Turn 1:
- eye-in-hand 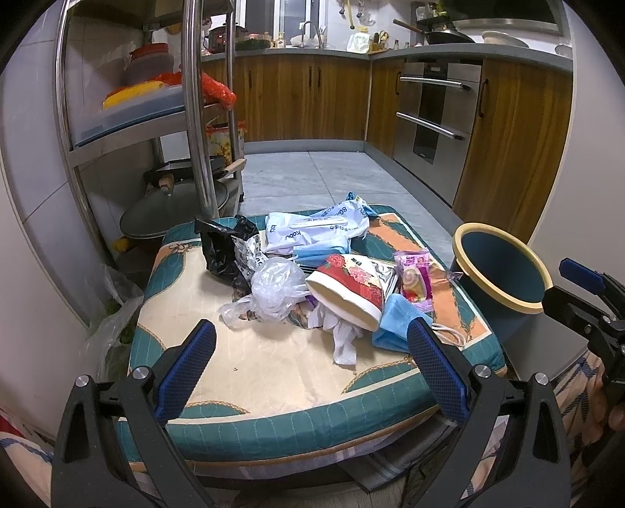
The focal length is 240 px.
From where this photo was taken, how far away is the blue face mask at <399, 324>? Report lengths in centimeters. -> 25.7 cm from the camera.
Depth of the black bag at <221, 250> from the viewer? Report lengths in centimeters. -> The camera is 32.1 cm from the black bag at <221, 250>.
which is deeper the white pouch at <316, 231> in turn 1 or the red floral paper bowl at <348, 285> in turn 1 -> The white pouch lies farther out.
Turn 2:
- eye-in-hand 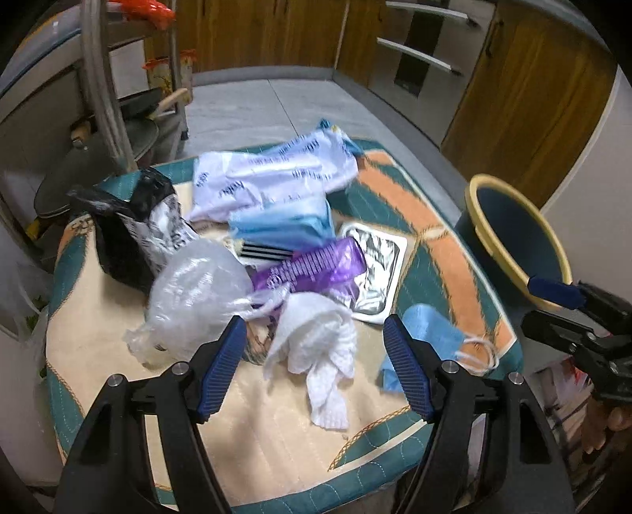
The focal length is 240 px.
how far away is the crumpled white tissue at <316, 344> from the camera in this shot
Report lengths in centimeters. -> Roughly 14.5 cm.
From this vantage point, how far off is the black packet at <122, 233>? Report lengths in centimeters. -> The black packet at <122, 233> sits about 14.2 cm away.
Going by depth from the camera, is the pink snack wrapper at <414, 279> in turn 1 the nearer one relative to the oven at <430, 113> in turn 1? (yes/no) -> Yes.
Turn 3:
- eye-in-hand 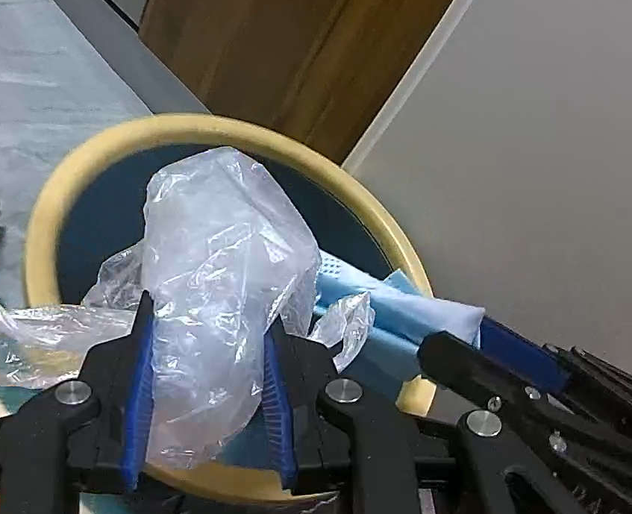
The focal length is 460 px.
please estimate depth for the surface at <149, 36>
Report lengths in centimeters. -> Maybe 61.0 cm.
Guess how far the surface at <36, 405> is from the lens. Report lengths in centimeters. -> Roughly 6.8 cm.
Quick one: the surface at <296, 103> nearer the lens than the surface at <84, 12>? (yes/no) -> Yes.
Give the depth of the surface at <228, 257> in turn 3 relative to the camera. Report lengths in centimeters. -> It's roughly 10.8 cm from the lens.
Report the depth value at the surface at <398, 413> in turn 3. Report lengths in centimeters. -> It's 8.2 cm away.
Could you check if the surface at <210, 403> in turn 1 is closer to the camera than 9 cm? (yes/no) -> No.
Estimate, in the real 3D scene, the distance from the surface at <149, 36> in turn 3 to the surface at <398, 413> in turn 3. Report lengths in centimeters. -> It's about 69.3 cm.
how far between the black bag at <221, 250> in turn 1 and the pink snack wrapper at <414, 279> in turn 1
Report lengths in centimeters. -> Estimated: 26.9 cm.
